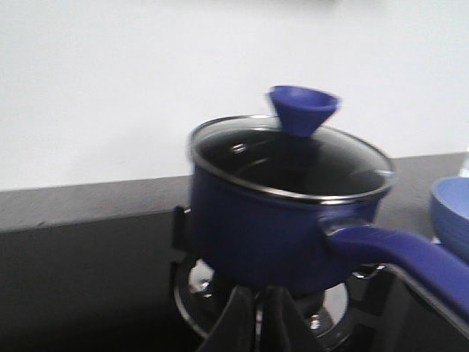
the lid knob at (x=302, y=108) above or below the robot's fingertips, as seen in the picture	Above.
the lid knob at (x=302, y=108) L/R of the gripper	Right.
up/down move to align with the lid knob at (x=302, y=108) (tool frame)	0.8 in up.
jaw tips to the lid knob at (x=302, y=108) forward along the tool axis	8.4 in.
